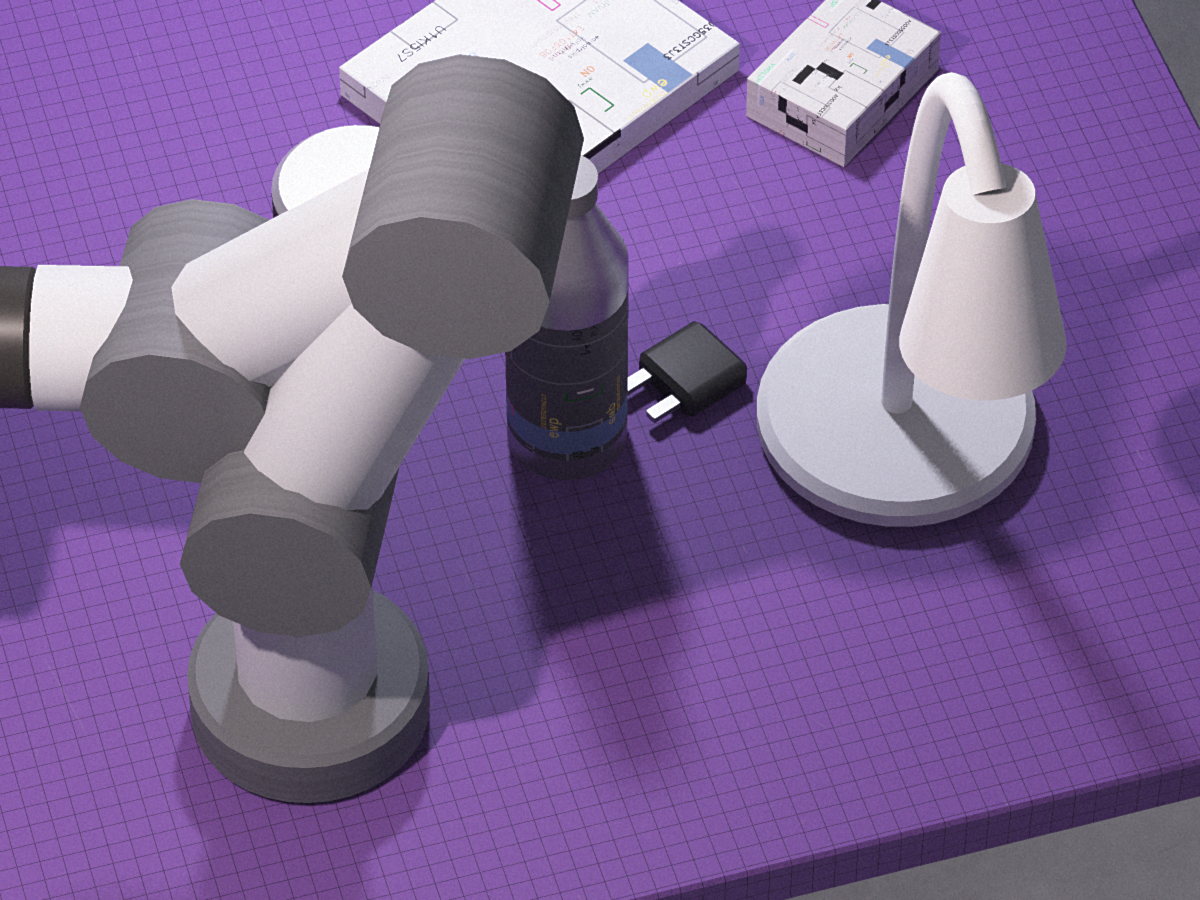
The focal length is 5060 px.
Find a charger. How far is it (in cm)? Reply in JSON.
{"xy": [688, 371], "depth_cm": 247.7}
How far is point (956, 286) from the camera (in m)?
2.209
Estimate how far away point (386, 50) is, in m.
2.611
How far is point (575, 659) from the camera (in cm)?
238.4
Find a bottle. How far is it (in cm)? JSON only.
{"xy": [575, 352], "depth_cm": 238.2}
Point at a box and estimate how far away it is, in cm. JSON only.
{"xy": [843, 76], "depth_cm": 258.9}
